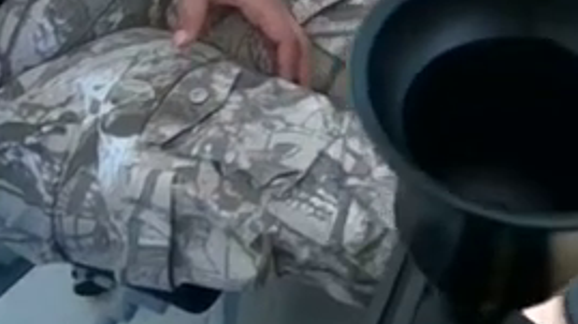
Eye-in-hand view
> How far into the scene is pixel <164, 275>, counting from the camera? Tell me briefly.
It's about 584 millimetres away.
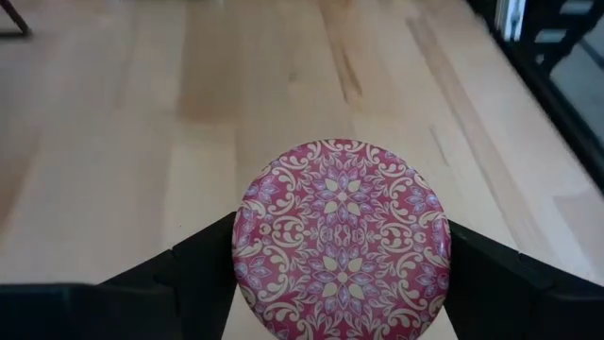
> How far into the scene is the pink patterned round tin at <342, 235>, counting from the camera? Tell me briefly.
It's about 83 millimetres away.
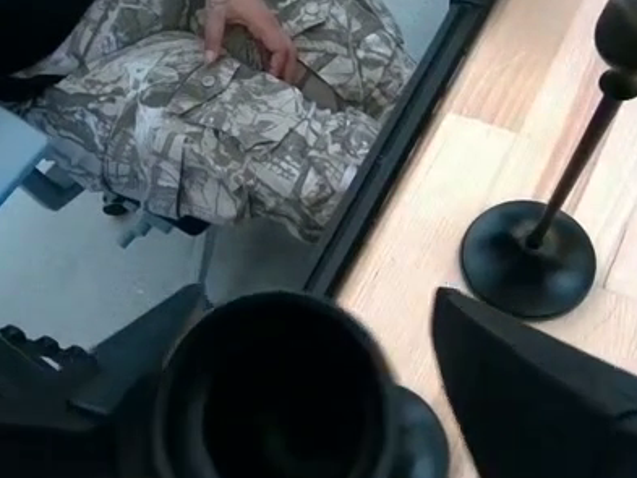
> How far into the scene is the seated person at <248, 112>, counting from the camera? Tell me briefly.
It's about 552 millimetres away.
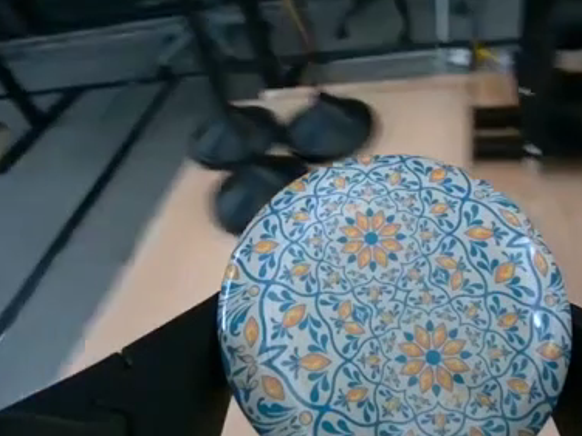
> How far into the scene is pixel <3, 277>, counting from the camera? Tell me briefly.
It's about 2017 millimetres away.
